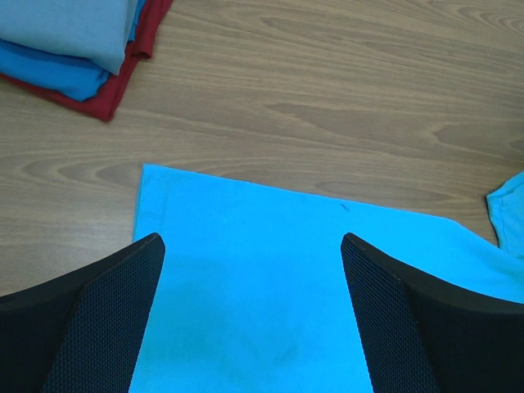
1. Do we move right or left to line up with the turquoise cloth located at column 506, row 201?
Easy: right.
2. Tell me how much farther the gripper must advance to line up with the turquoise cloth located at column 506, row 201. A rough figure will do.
Close to 14 cm.
